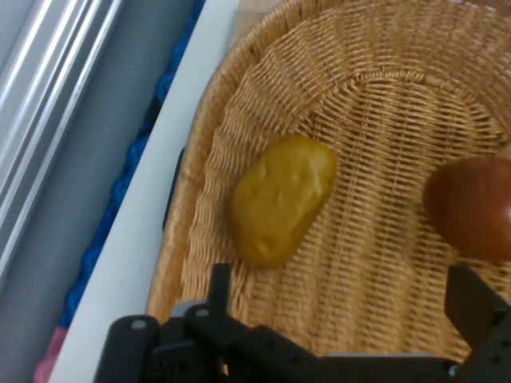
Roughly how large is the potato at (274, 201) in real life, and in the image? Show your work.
True size ≈ 9.2 cm
Edge pixels: (241, 258), (313, 139)
Size in pixels = sqrt((313 - 241)^2 + (258 - 139)^2) = 139 px
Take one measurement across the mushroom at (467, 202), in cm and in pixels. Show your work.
True size ≈ 6.4 cm
Edge pixels: (467, 159), (467, 257)
Size in pixels = 257 - 159 = 98 px
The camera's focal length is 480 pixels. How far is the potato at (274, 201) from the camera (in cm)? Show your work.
Distance = focal length * true size / size in pixels = 480 * 9.2 / 139 = 31.8 cm
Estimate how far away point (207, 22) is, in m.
0.410
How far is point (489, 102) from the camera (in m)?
0.340
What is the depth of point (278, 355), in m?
0.107
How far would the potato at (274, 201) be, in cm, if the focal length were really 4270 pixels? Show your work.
Distance = focal length * true size / size in pixels = 4270 * 9.2 / 139 = 282.6 cm
